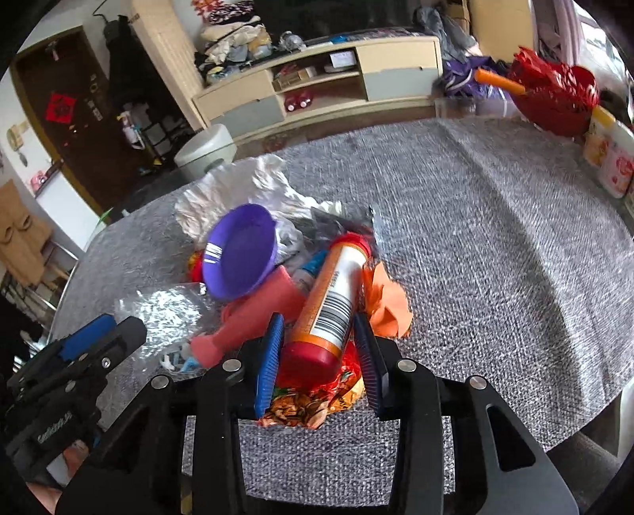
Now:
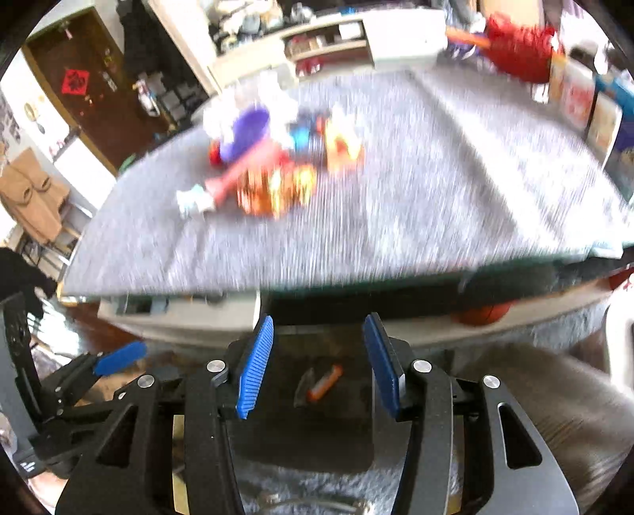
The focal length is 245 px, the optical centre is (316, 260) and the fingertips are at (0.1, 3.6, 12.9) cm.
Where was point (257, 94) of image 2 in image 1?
[251, 181]
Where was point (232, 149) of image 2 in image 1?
[219, 275]
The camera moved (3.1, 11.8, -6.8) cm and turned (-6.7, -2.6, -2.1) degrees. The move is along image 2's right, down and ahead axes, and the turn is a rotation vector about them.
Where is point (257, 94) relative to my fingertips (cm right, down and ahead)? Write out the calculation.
Match in image 1: (251, 181)
Lens distortion: too large to triangulate
Estimated depth ≈ 23.3 cm
Right of the camera ≈ -7.0 cm
Down from the camera ≈ -19.6 cm
Offset = (right, down, depth) − fingertips = (-7.0, -19.6, 23.3) − (0.1, 3.6, 12.9) = (-7.1, -23.2, 10.4) cm
Between the fingers? no
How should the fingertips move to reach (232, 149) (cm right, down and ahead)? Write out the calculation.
Match in image 1: (219, 275)
Lens distortion: too large to triangulate
Estimated depth ≈ 25.8 cm
Right of the camera ≈ -10.1 cm
Down from the camera ≈ -13.2 cm
Offset = (right, down, depth) − fingertips = (-10.1, -13.2, 25.8) − (0.1, 3.6, 12.9) = (-10.2, -16.8, 12.9) cm
Between the fingers? no
